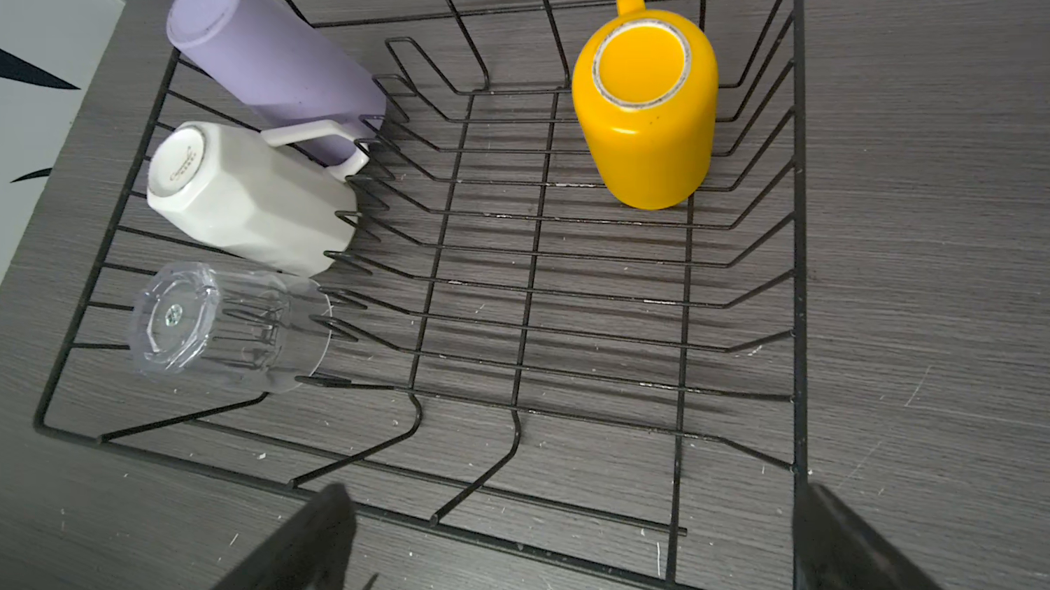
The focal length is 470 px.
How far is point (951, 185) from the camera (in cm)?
31.3
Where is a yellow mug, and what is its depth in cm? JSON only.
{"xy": [645, 71], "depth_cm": 24.7}
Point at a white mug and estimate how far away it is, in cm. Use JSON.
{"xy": [239, 191], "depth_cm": 28.9}
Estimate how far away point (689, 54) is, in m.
0.243
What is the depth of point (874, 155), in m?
0.330
